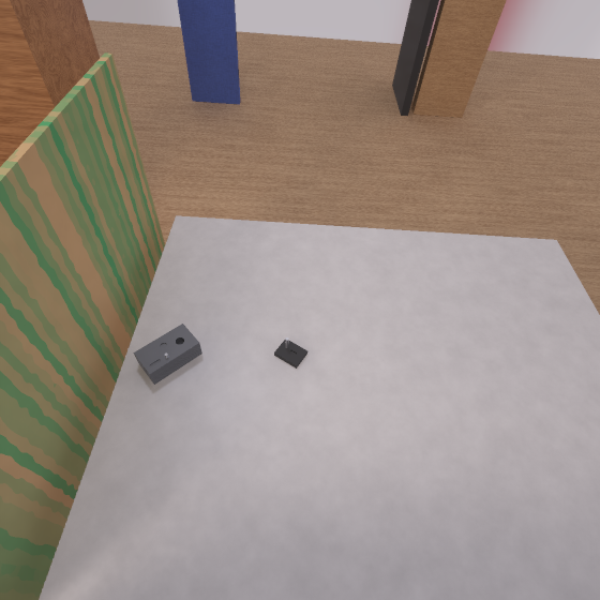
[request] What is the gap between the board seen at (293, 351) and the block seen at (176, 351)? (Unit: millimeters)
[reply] 193
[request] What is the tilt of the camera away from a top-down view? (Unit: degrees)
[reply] 39
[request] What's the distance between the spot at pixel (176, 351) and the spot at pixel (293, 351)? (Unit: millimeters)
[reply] 304
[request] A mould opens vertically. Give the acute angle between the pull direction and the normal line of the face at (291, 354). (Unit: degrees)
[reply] 0
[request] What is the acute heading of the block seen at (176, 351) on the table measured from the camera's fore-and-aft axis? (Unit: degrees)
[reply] 44
